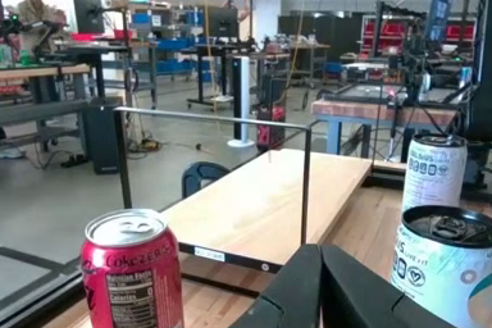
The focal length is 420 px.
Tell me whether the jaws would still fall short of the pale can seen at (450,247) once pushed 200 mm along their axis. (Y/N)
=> N
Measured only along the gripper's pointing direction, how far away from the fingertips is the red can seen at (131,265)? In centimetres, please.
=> 13.5 cm
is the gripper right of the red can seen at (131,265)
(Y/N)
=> Y
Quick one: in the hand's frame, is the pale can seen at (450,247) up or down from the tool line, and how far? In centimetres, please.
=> Down by 4.1 cm
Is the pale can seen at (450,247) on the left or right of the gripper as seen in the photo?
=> Right
